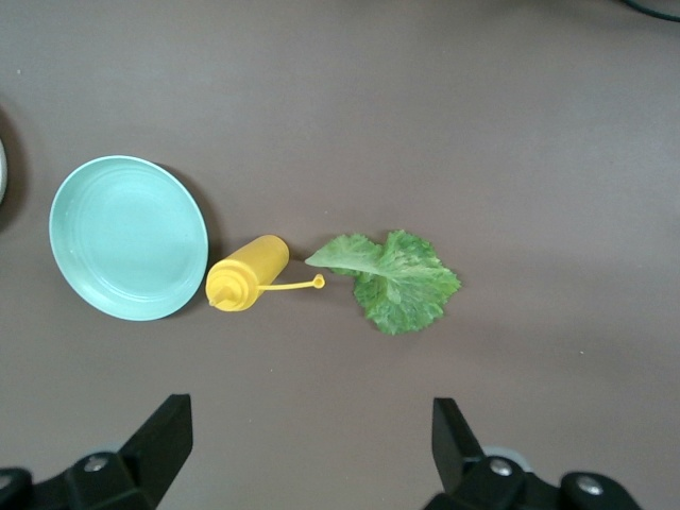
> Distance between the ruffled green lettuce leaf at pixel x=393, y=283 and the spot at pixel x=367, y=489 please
Looks like 302 mm.
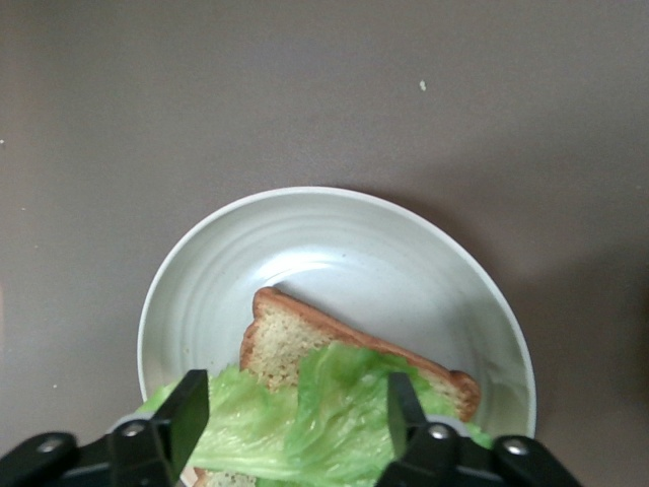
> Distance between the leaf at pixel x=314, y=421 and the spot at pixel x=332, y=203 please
Looks like 95 mm.
